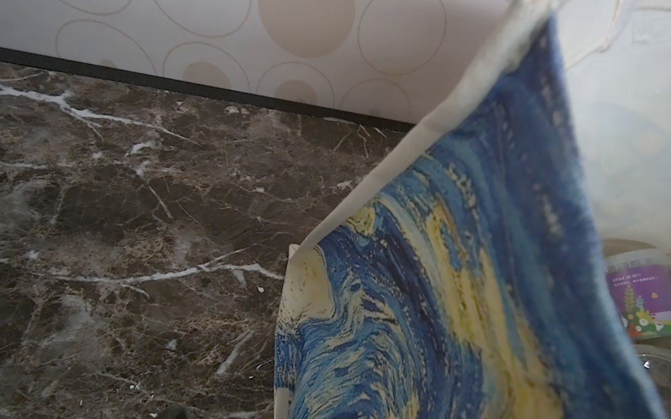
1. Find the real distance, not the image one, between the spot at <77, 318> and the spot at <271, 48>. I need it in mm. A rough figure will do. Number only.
327
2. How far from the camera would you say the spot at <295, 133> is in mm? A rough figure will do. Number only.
434
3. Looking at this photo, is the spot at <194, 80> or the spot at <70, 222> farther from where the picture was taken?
spot at <194, 80>
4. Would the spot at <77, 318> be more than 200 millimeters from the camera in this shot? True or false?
true
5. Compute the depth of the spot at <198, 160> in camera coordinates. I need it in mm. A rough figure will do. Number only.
388
